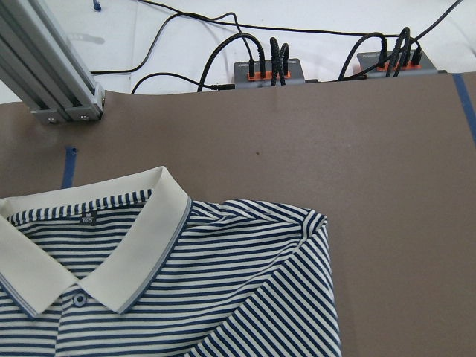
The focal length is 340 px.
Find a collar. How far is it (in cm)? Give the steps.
Position in the image: (33, 279)
Opposite edges: (84, 186), (108, 308)
Size in the image = √((108 − 84)² + (308 − 186)²) = 124 px
True size ≈ 11.4 cm
Depth = focal length × true size ÷ size in the image = 340 × 11.4 ÷ 124 = 31.3 cm
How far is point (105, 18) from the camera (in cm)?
56.6
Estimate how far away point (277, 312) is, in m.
0.27
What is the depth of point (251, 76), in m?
0.46
